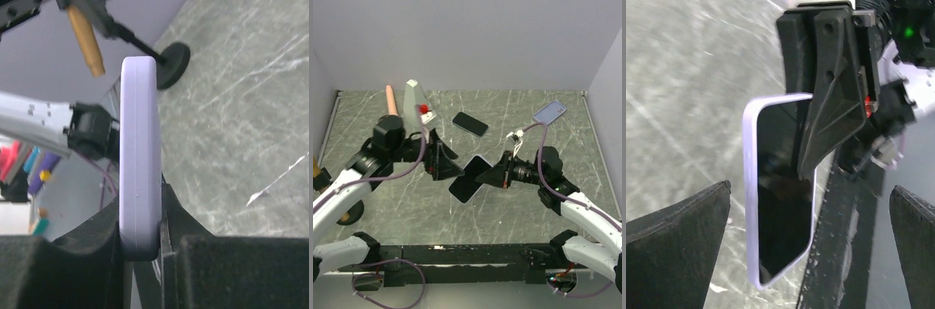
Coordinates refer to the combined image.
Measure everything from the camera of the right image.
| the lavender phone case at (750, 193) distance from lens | 18.5 centimetres. |
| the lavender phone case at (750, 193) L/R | Left. |
